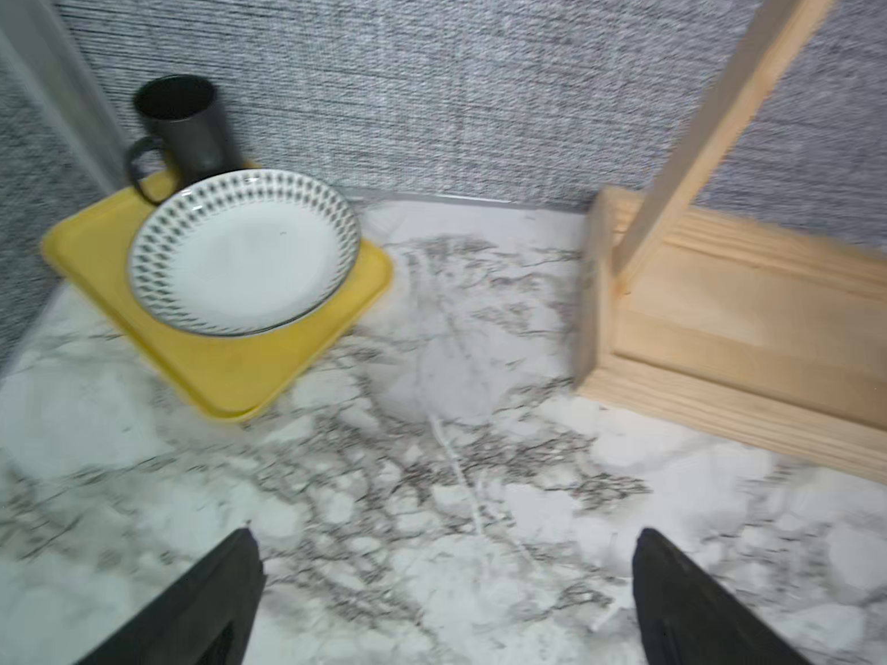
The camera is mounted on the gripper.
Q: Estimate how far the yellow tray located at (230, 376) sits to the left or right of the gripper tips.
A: 177 millimeters to the left
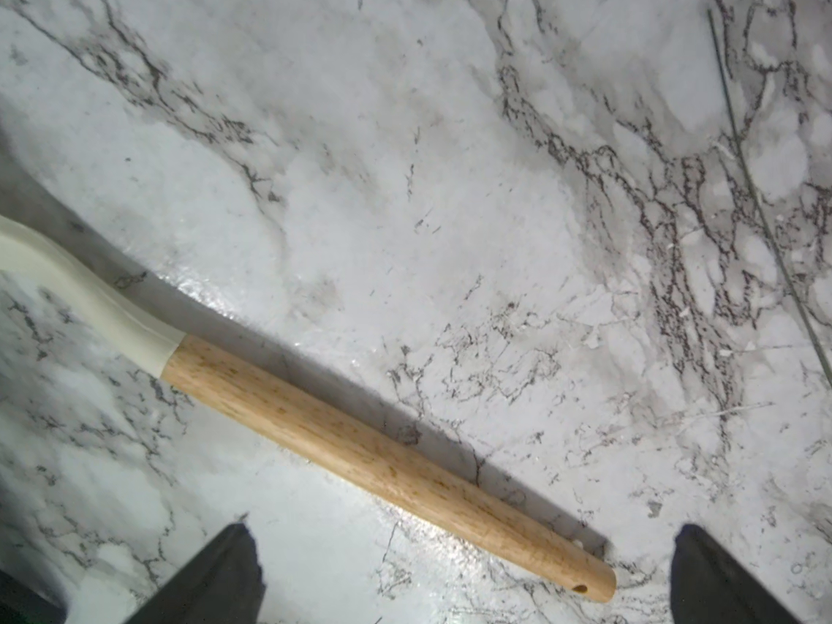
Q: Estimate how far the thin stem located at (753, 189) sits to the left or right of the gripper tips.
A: 102 millimeters to the right
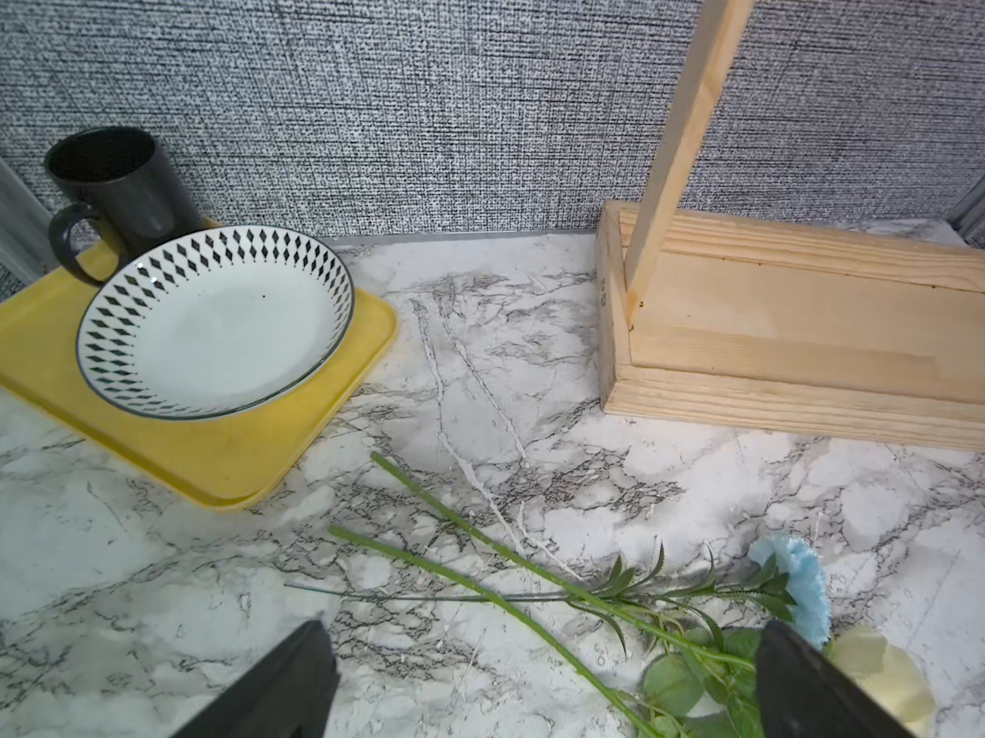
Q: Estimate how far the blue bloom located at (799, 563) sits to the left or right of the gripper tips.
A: 178 millimeters to the right
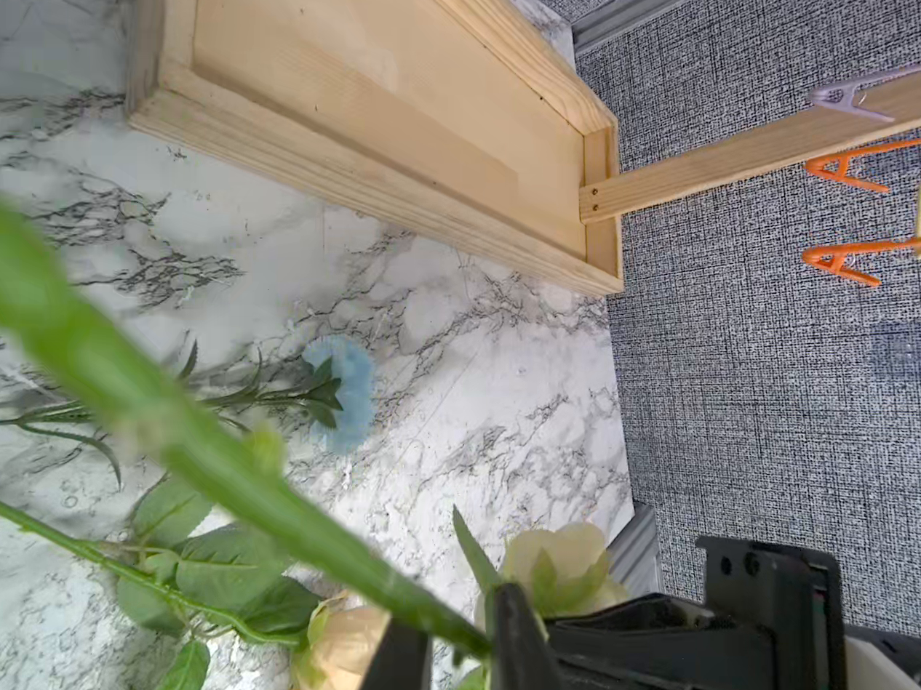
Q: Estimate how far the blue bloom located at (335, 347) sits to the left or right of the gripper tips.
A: 76 millimeters to the left
